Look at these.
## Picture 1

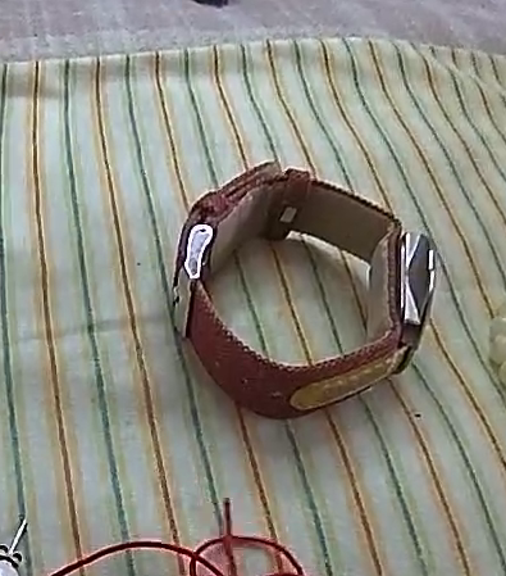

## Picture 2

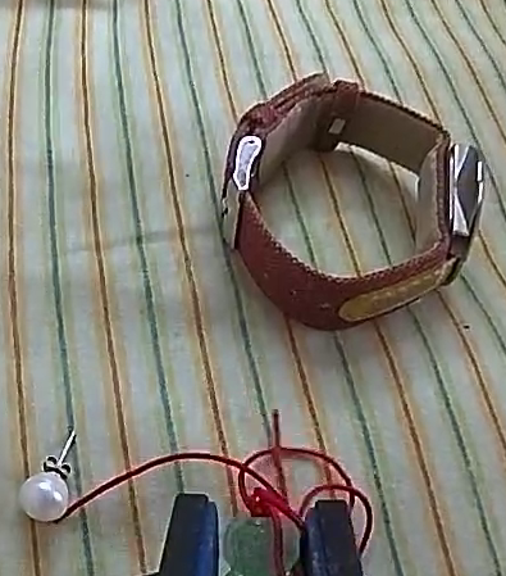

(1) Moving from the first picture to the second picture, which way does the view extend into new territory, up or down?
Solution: down
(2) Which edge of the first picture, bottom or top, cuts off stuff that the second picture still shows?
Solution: bottom
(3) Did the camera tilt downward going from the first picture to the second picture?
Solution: yes
